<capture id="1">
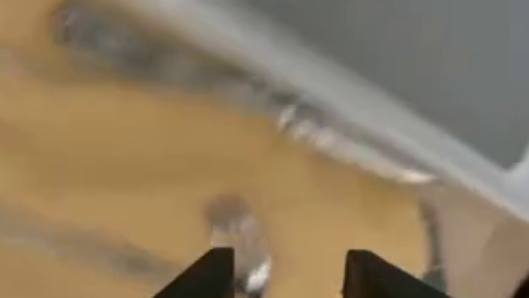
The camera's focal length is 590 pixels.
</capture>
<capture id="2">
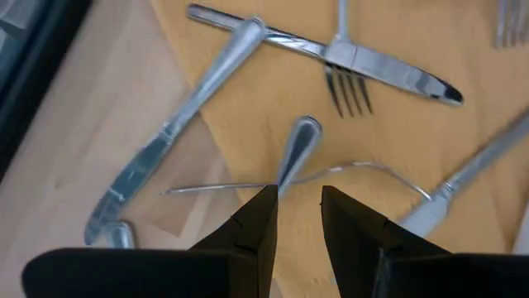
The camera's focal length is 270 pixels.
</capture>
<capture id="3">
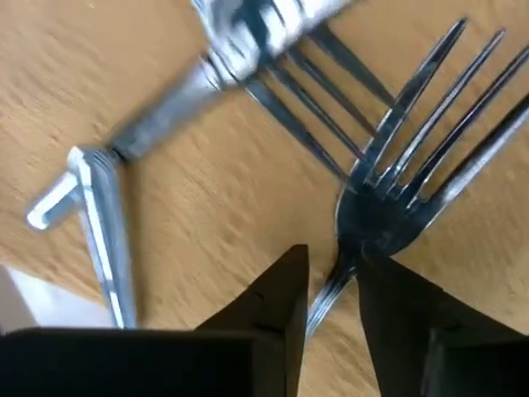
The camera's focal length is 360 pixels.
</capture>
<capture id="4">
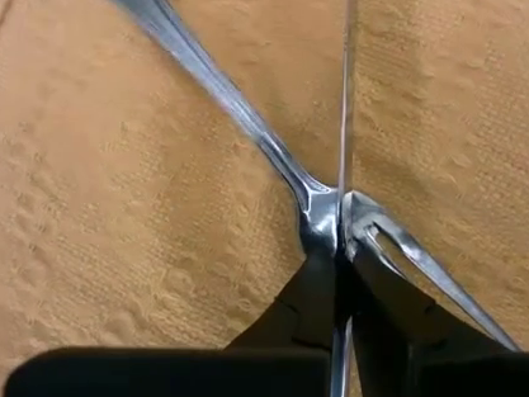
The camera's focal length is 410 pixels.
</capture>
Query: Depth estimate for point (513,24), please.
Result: ~11 centimetres
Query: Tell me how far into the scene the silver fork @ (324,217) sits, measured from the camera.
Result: ~11 centimetres
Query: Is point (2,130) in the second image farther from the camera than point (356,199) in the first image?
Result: no
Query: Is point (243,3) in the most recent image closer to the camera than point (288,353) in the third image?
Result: no
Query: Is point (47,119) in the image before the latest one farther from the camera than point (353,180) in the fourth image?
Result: yes
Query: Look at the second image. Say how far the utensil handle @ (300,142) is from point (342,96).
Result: ~5 centimetres
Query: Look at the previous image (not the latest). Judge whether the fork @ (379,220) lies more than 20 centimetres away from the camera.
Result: no
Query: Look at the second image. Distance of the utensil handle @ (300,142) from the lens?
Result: ~20 centimetres
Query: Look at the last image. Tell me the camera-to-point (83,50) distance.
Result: ~12 centimetres
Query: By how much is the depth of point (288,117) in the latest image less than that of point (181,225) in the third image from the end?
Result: 10 centimetres
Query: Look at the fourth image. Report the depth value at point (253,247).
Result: ~11 centimetres
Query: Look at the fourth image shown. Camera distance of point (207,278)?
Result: ~11 centimetres
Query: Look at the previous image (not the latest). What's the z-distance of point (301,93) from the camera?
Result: ~10 centimetres
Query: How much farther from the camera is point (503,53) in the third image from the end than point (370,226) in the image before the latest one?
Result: 10 centimetres
